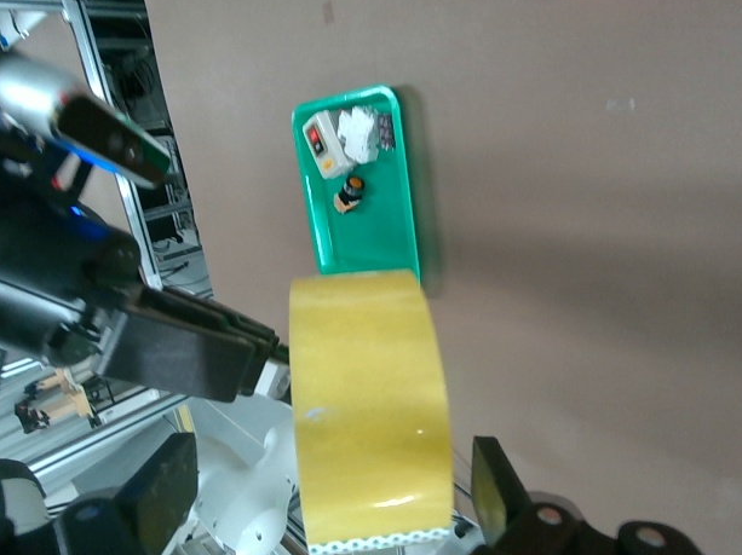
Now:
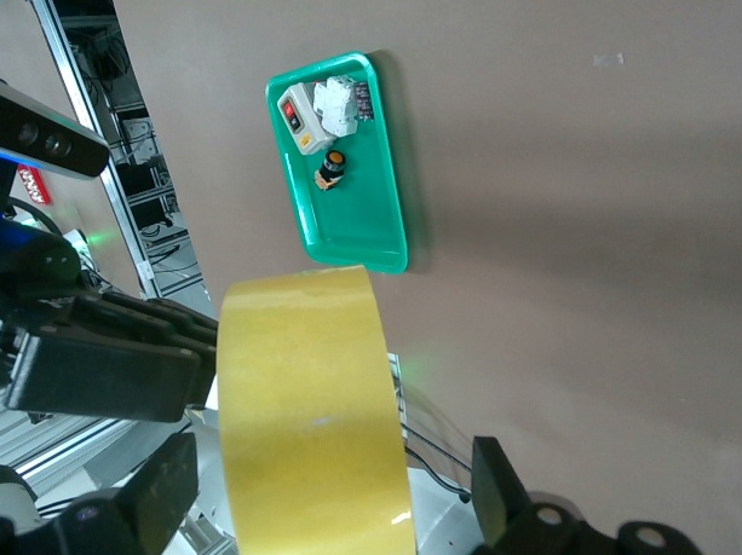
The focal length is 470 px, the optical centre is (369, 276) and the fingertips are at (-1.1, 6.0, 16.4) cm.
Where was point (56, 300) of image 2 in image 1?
[123, 289]
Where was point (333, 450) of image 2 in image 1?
[387, 420]
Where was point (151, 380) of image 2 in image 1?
[214, 361]
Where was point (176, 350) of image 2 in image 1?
[233, 337]
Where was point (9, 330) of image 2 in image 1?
[90, 310]
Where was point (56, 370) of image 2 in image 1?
[138, 344]
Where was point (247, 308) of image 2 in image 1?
[313, 299]
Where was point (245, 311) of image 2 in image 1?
[311, 301]
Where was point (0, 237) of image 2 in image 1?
[82, 229]
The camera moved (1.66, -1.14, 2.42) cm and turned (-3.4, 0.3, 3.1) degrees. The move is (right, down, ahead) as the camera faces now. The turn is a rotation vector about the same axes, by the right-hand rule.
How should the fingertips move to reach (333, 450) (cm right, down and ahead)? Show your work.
Match in image 1: (387, 420)
Lens distortion: small
Without the rotation = (387, 420) rotated by (3.4, -0.3, -3.1) degrees = (391, 389)
Disparity in y = 389 - 450 = -61 px
Pixels from centre = 389 - 276 = 113 px
Depth = (focal length × move down - pixels from centre × move ahead) / disparity = (470 × (-1.14) - 113 × 2.42) / (-61) = (-535.8 - 273.46) / (-61) = -809.26 / (-61) = 13.3 cm
Right of the camera = (x - centre x) × depth / focal length = (333 - 369) × 13.3 / 470 = -1.0 cm
Down from the camera = (y - centre y) × depth / focal length = (450 - 276) × 13.3 / 470 = 4.9 cm
Offset = (right, down, depth) - fingertips = (-1.0, 4.9, 13.3) - (-1.1, 6.0, 16.4) = (0.1, -1.1, -3.1) cm
Between the fingers? maybe
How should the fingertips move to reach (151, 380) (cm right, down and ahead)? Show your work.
Match in image 1: (214, 361)
Lens distortion: small
Without the rotation = (214, 361) rotated by (3.4, -0.3, -3.1) degrees = (217, 341)
Disparity in x = 217 - 151 = 66 px
Pixels from centre = 217 - 369 = -152 px
Depth = (focal length × move right - pixels from centre × move ahead) / disparity = (470 × 1.66 - (-152) × 2.42) / 66 = (780.2 - (-367.84)) / 66 = 1148.04 / 66 = 17.4 cm
Right of the camera = (x - centre x) × depth / focal length = (151 - 369) × 17.4 / 470 = -8.1 cm
Down from the camera = (y - centre y) × depth / focal length = (380 - 276) × 17.4 / 470 = 3.9 cm
Offset = (right, down, depth) - fingertips = (-8.1, 3.9, 17.4) - (-1.1, 6.0, 16.4) = (-7.0, -2.1, 1.0) cm
Between the fingers? no
